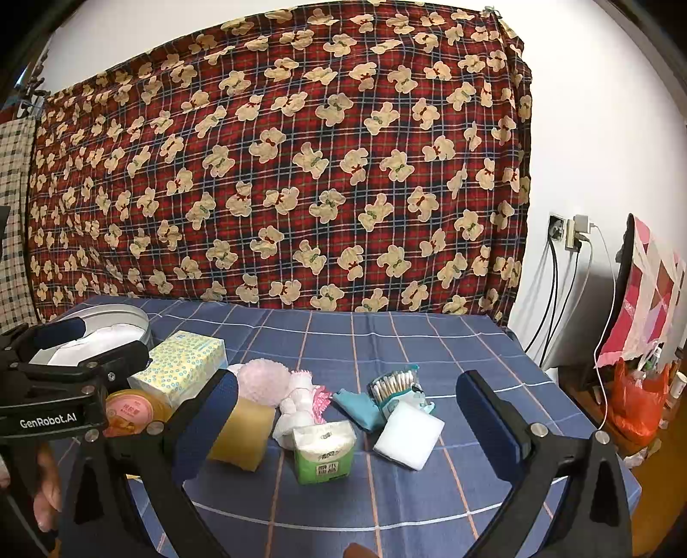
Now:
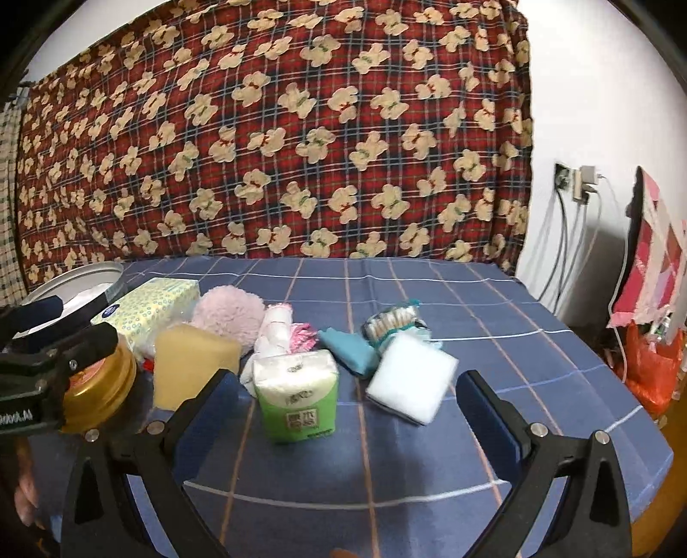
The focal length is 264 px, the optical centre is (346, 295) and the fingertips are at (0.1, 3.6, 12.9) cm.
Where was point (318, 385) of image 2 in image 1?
[342, 447]
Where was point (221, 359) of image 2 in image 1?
[262, 425]
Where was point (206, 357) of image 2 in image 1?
[251, 424]
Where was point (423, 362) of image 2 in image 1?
[418, 425]
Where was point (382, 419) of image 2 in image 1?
[385, 465]
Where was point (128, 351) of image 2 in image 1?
[168, 405]
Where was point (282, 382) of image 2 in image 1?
[317, 447]
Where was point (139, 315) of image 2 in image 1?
[175, 374]
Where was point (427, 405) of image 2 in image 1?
[420, 457]
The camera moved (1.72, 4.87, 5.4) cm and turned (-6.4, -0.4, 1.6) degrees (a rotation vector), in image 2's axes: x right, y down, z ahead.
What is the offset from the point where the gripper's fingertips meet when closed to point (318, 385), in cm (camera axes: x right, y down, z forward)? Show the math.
Match in image 1: (342, 447)
Lens distortion: noticeable, but triangulation still works here
Corrected for the turn = (342, 447) rotated by (6.4, 0.4, -1.6) degrees = (348, 410)
Disparity in x = 348 − 318 = 30 px
Pixels from centre = 348 − 346 = 2 px
Depth = (focal length × move right − pixels from centre × move ahead) ÷ disparity = (264 × 1.72 − 2 × 5.4) ÷ 30 = (454.08 − 10.8) ÷ 30 = 443.28 ÷ 30 = 14.8 cm
Right of the camera ≈ -1.7 cm
Down from the camera ≈ 5.2 cm
Offset = (right, down, depth) − fingertips = (-1.7, 5.2, 14.8) − (0.1, 3.6, 12.9) = (-1.8, 1.6, 1.9) cm
Would the fingertips close on that exact spot? no
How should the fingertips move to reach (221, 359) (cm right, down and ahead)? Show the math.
Match in image 1: (262, 425)
Lens distortion: noticeable, but triangulation still works here
Corrected for the turn = (262, 425) rotated by (6.4, 0.4, -1.6) degrees = (271, 392)
Disparity in x = 271 − 221 = 50 px
Pixels from centre = 271 − 346 = -75 px
Depth = (focal length × move right − pixels from centre × move ahead) ÷ disparity = (264 × 1.72 − (-75) × 5.4) ÷ 50 = (454.08 − (-405)) ÷ 50 = 859.08 ÷ 50 = 17.2 cm
Right of the camera ≈ -9.1 cm
Down from the camera ≈ 4.6 cm
Offset = (right, down, depth) − fingertips = (-9.1, 4.6, 17.2) − (0.1, 3.6, 12.9) = (-9.2, 1.0, 4.3) cm
Would the fingertips close on that exact spot? no
